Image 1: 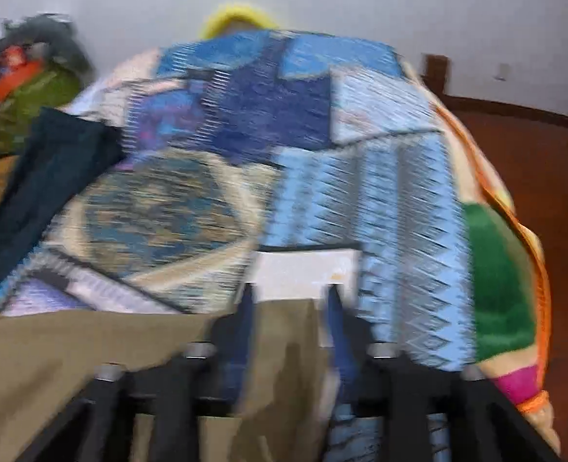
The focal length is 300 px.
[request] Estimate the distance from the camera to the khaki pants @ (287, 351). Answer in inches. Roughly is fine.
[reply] About 7 in
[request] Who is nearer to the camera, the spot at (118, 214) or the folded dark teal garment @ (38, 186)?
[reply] The spot at (118, 214)
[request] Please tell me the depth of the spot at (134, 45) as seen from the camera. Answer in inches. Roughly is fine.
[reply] About 45 in
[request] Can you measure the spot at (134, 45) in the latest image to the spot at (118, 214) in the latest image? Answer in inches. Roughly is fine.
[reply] About 55 in
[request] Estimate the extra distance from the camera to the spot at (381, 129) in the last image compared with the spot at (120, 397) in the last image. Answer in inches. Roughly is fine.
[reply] About 10 in
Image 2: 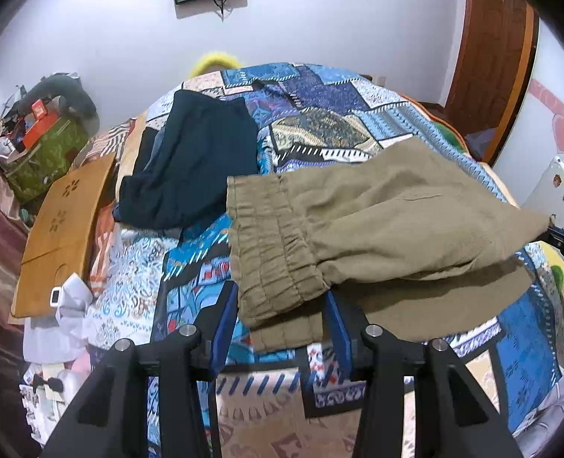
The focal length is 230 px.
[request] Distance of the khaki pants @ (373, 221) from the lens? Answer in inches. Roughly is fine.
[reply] About 6 in
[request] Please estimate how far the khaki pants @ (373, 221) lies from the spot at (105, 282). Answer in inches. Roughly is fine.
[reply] About 19 in
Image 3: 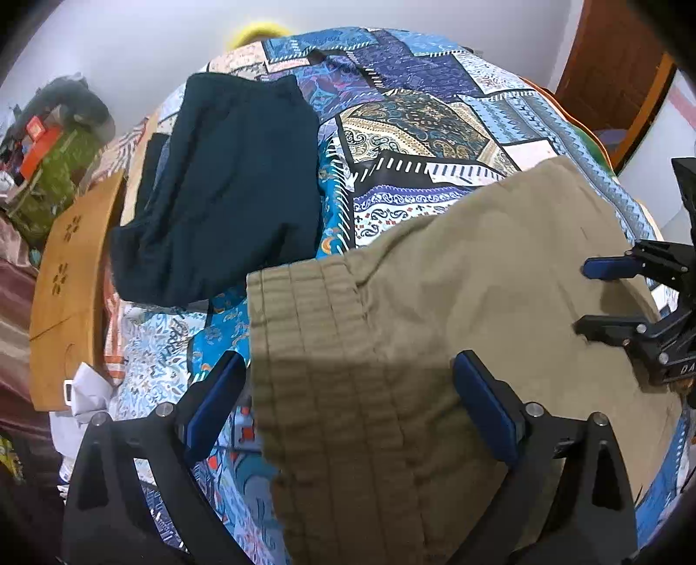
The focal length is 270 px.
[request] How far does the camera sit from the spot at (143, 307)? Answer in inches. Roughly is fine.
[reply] About 9 in
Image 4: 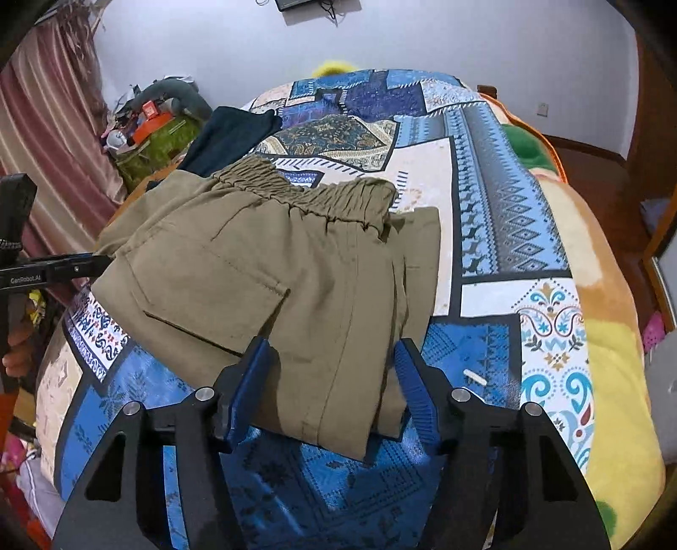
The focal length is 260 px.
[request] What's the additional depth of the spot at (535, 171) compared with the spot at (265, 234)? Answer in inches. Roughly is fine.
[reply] About 2 in
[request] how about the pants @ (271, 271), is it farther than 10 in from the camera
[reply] Nope
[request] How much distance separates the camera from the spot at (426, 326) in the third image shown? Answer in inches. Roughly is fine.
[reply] About 5 in
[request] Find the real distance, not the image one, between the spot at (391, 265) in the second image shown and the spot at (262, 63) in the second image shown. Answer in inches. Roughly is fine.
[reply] About 61 in
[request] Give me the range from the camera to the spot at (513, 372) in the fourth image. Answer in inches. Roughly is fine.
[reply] About 4 in
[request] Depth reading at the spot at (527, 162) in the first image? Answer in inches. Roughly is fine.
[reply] About 41 in
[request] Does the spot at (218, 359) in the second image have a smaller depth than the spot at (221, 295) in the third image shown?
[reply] Yep
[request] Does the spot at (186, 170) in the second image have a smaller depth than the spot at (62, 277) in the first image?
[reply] Nope
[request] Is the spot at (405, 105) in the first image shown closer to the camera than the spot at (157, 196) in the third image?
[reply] Nope
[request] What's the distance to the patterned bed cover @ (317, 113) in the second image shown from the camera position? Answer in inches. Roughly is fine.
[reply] About 17 in
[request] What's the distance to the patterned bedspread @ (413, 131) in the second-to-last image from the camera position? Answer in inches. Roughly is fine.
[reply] About 10 in
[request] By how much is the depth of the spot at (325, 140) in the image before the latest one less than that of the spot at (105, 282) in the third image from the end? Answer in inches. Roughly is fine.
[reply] 3 in
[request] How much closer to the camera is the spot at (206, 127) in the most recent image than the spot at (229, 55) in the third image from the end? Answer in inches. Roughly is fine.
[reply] 24 in
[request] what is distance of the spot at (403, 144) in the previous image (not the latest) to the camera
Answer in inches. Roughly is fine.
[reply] About 9 in
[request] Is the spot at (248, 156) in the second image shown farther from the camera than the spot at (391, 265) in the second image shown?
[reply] Yep
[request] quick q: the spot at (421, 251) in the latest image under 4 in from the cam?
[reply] Nope
